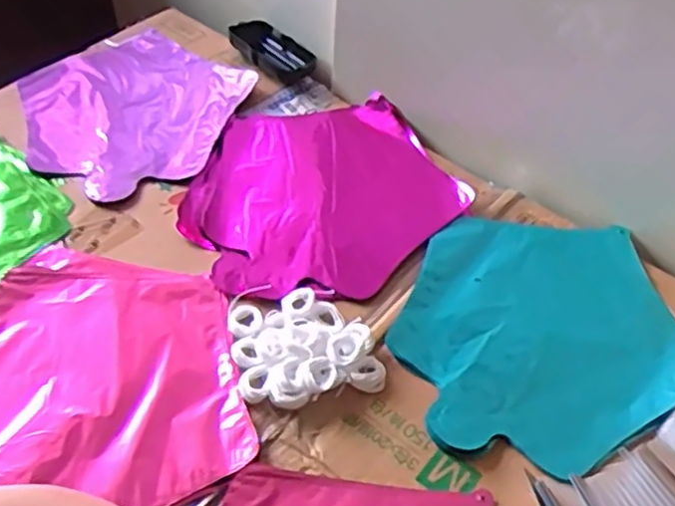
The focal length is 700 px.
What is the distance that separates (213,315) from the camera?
0.546 meters

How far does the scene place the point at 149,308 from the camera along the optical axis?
54.5 centimetres

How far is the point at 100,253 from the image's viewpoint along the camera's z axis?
1.922ft

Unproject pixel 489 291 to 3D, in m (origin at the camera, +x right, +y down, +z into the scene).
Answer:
(0.123, 0.031, 0.577)

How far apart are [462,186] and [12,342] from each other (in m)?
0.402

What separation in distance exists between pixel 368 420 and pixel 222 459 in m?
0.104

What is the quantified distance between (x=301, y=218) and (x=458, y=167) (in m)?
0.182

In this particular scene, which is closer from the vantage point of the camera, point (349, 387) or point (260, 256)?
point (349, 387)

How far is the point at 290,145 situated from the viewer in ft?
2.280

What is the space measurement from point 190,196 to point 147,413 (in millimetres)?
215

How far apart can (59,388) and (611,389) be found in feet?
1.321

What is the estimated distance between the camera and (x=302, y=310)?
1.791 ft

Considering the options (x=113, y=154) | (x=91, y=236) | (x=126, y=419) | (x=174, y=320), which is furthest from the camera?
(x=113, y=154)

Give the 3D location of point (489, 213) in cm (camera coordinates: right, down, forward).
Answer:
(13.9, -3.6, 64.7)

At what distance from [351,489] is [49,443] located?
0.674ft

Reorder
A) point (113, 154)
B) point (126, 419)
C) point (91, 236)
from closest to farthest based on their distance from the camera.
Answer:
point (126, 419), point (91, 236), point (113, 154)

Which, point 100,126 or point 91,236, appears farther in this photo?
point 100,126

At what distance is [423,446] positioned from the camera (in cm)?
48.6

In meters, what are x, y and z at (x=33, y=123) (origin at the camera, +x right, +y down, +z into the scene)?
(-0.299, -0.128, 0.682)

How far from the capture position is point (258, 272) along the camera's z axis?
0.576m

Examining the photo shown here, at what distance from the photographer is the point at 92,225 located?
604mm

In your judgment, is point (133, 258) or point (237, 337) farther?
point (133, 258)

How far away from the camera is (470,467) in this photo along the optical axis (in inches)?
18.92
